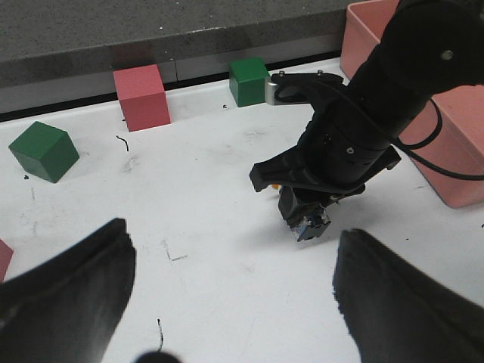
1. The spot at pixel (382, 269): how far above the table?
29.6 cm
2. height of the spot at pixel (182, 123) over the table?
0.0 cm
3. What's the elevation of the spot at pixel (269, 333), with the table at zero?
0.0 cm
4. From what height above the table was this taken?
37.6 cm
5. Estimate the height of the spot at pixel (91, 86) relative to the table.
2.9 cm
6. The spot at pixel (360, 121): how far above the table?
18.4 cm
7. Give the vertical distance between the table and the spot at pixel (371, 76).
21.7 cm
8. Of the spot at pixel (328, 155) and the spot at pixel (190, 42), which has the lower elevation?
the spot at pixel (190, 42)
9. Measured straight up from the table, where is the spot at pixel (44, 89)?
3.7 cm
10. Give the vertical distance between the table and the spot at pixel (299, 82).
18.3 cm
